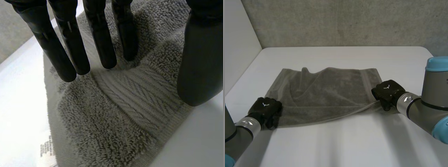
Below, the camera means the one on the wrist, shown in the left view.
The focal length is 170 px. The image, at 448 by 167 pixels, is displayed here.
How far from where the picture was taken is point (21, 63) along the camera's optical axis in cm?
45.3

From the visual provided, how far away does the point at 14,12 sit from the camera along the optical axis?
1.973 feet

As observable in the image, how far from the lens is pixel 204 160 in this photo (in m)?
0.114

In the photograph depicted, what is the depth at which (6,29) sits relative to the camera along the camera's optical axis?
0.613 metres

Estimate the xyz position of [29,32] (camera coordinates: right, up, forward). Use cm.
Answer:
(-30.6, 19.1, 64.4)

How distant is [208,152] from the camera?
0.115 m

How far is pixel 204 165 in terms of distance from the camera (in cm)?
11.2

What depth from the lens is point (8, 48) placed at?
63.8 cm

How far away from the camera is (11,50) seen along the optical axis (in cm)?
64.3

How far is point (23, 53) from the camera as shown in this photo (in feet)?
1.743
